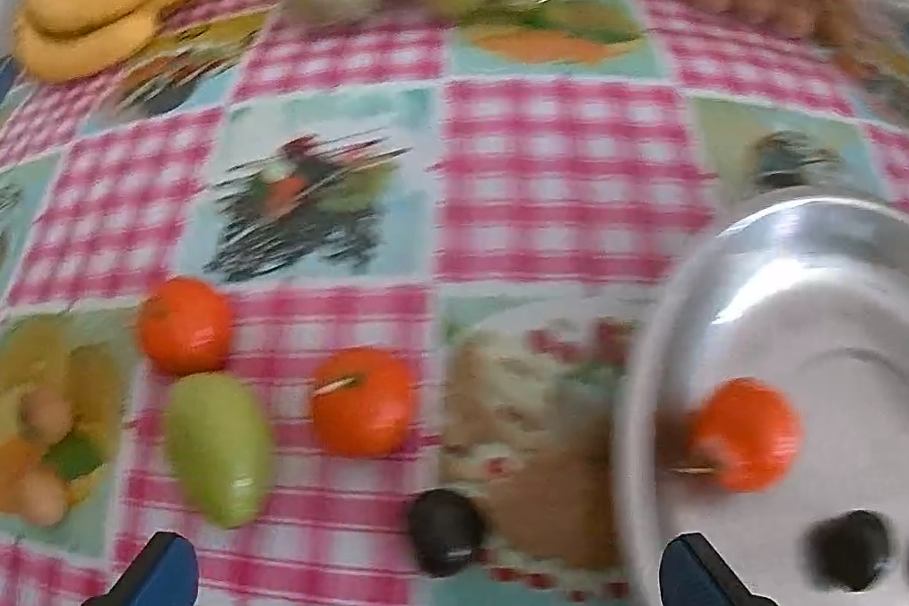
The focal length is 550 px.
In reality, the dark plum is 2.3 centimeters wide.
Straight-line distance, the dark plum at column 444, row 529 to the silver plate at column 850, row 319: 18.7 centimeters.
